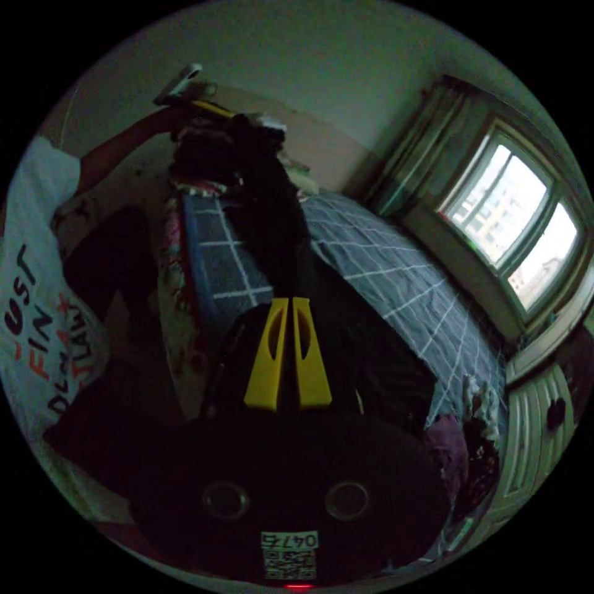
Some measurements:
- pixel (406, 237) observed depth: 1786 millimetres
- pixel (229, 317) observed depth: 420 millimetres
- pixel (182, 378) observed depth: 310 millimetres
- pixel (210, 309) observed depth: 414 millimetres
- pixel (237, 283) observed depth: 493 millimetres
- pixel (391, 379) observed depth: 477 millimetres
